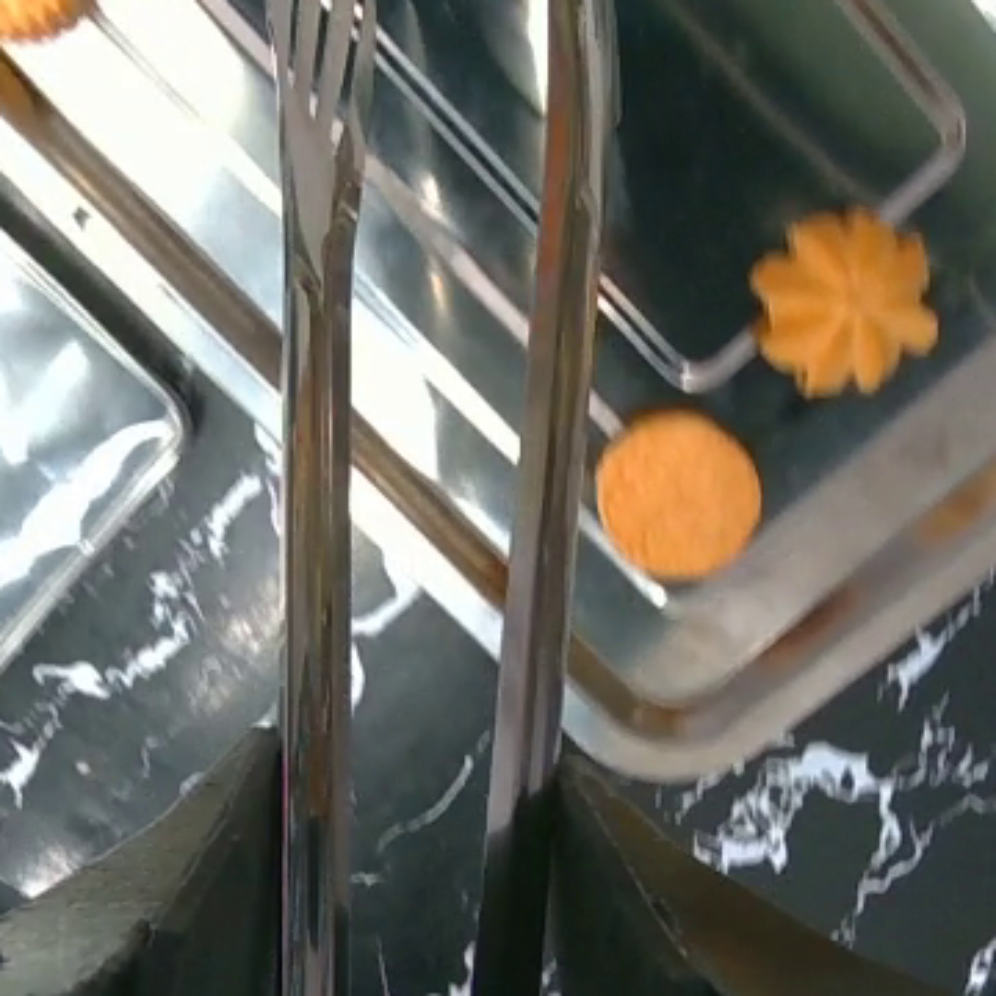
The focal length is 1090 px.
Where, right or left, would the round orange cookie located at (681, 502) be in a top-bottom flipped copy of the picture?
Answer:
Right.
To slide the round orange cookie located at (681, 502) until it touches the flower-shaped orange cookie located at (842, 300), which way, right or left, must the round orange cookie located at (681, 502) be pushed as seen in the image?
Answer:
Right.
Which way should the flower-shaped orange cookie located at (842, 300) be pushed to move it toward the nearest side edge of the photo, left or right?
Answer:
Right.
